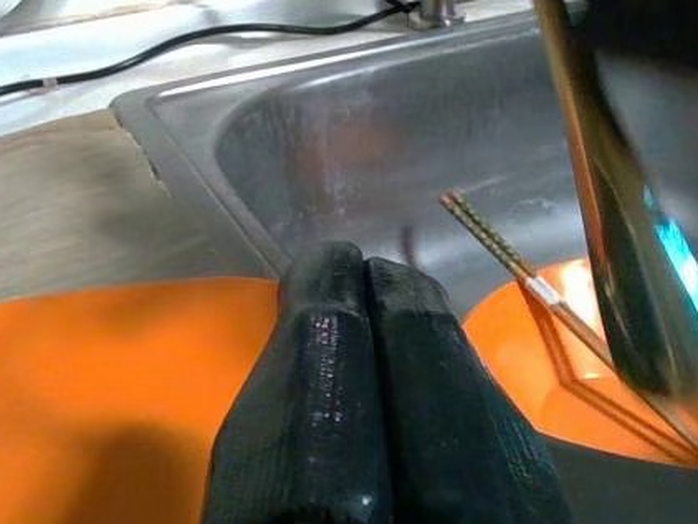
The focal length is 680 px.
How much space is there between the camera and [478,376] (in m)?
0.072

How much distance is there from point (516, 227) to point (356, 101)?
0.192 meters

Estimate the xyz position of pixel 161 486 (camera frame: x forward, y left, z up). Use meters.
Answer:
(0.158, 0.044, -0.053)

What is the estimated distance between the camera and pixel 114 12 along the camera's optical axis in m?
0.464

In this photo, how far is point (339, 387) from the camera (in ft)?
0.216

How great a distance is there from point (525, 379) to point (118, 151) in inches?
10.95

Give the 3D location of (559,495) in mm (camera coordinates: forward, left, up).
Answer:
(64, -19, -21)

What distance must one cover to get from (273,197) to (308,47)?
0.139m

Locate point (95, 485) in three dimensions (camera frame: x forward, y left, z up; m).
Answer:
(0.160, 0.061, -0.054)

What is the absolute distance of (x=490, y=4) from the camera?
0.566 metres

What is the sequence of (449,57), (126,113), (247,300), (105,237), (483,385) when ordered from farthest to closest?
1. (449,57)
2. (126,113)
3. (105,237)
4. (247,300)
5. (483,385)

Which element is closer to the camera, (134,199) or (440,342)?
(440,342)

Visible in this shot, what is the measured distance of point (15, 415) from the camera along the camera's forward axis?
0.583 feet

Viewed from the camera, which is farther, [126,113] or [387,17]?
[387,17]

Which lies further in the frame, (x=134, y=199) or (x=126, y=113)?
(x=126, y=113)

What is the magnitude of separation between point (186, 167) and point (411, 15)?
27.9 centimetres

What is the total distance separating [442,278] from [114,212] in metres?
0.296

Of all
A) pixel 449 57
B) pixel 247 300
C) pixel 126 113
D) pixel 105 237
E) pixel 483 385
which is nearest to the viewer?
pixel 483 385

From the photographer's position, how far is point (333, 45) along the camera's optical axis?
500 mm

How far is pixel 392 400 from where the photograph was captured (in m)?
0.067

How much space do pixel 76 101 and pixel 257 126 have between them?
120 mm

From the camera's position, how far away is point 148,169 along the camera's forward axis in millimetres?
320

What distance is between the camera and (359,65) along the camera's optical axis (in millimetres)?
458
